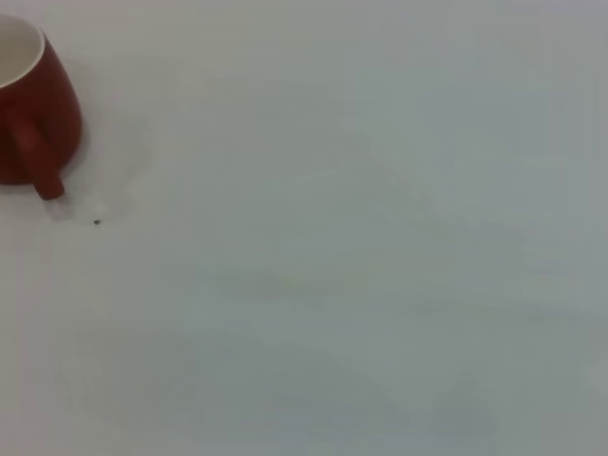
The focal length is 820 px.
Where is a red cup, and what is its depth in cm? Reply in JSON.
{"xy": [8, 104], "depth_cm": 51.2}
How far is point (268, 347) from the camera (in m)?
0.51
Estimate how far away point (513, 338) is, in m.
0.52
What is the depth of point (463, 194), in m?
0.58
